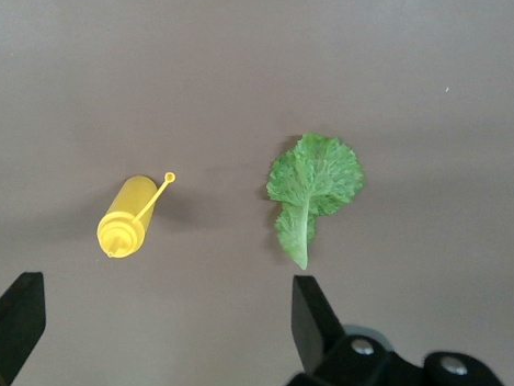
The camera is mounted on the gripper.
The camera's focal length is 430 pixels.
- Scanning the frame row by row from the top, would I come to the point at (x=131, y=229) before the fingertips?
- yes
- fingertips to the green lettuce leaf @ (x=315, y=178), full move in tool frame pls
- right: 16.0 cm, down: 4.3 cm and forward: 37.1 cm
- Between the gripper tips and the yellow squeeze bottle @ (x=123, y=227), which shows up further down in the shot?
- the gripper tips
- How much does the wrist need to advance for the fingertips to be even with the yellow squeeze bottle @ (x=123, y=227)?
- 24.5 cm
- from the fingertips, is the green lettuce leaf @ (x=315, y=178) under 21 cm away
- no
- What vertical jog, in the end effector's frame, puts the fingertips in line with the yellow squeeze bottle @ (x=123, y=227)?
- down: 6.3 cm
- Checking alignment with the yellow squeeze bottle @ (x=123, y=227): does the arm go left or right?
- left
